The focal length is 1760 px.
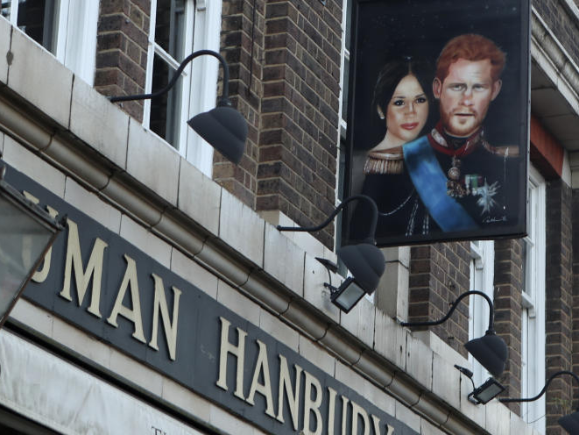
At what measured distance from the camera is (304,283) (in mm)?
10774

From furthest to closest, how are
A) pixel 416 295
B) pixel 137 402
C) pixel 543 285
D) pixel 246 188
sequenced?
pixel 543 285 > pixel 416 295 > pixel 246 188 > pixel 137 402

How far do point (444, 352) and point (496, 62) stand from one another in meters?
2.63

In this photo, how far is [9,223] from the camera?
611 centimetres

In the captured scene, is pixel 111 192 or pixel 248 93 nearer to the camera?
pixel 111 192

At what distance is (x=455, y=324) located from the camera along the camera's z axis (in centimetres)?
1359

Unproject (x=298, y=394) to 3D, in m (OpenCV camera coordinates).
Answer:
(0.05, 1.07, 10.75)

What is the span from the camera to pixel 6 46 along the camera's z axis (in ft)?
26.1

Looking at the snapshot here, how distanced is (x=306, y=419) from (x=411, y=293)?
2611 millimetres

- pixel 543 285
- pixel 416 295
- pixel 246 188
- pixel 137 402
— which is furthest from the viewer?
pixel 543 285

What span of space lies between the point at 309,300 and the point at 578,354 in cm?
625

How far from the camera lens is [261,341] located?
34.0 ft

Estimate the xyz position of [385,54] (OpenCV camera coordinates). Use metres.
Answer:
(0.64, -1.08, 11.73)

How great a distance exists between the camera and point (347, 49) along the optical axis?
12.8 metres

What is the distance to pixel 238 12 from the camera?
11.0 m

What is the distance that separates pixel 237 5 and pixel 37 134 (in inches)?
117

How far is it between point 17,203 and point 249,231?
4.15 meters

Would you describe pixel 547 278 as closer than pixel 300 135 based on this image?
No

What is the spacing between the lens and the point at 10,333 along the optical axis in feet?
24.9

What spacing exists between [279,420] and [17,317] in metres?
2.80

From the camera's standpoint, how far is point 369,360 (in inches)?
459

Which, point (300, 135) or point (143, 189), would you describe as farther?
point (300, 135)

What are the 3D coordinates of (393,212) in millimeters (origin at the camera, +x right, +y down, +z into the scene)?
(674, -31, 11413)
